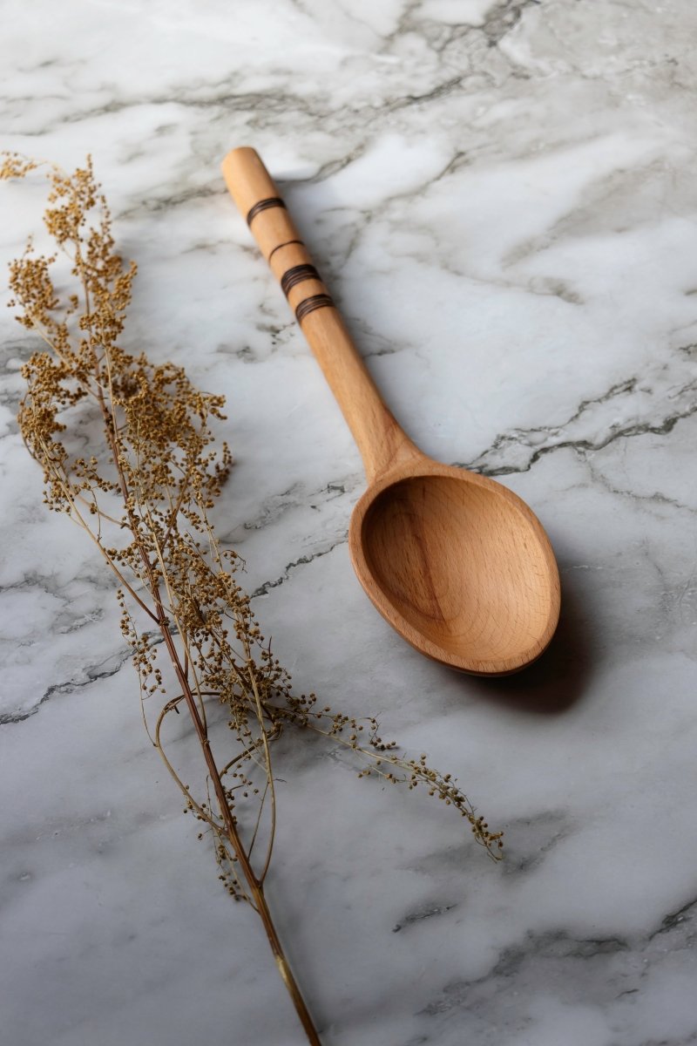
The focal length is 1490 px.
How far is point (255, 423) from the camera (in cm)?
54.3
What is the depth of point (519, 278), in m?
0.569
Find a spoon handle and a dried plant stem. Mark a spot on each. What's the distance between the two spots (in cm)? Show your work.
Spoon handle: at (317, 314), depth ≈ 54.7 cm
Dried plant stem: at (213, 767), depth ≈ 46.2 cm
Difference in the image plane ≈ 15.5 cm
Depth difference = 54.7 − 46.2 = 8.5 cm
Distance = √(difference in the image plane² + depth difference²) = √(15.5² + 8.5²) = 17.7 cm
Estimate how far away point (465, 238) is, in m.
0.580
